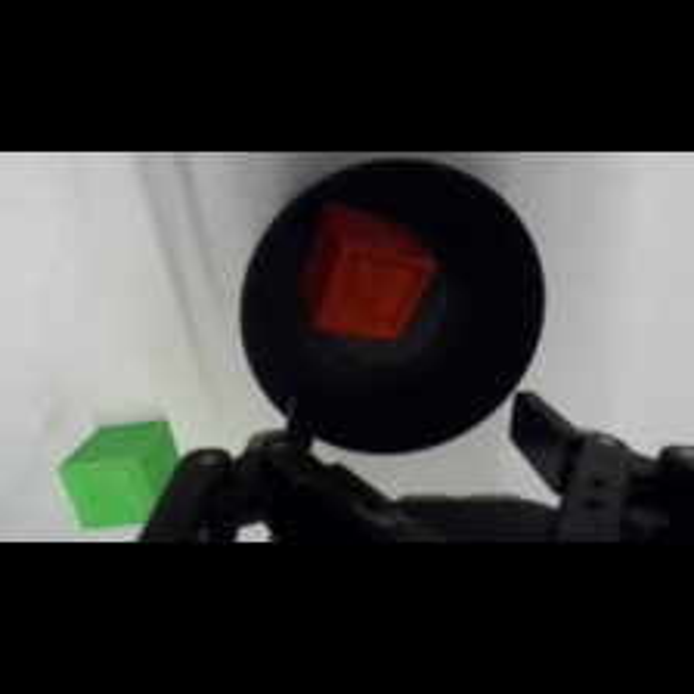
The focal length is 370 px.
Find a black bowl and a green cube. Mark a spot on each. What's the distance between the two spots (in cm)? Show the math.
Black bowl: pixel (475, 329), depth: about 25.6 cm
Green cube: pixel (119, 475), depth: about 26.0 cm
Offset across the image: about 26.6 cm
Depth offset = 26.0 - 25.6 = 0.4 cm
Distance = sqrt(offset across the image^2 + depth offset^2) = sqrt(26.6^2 + 0.4^2) = 26.6 cm
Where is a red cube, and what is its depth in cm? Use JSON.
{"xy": [351, 252], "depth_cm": 19.4}
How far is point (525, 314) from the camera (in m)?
0.224
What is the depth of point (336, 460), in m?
0.318
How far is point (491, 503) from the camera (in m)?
0.088
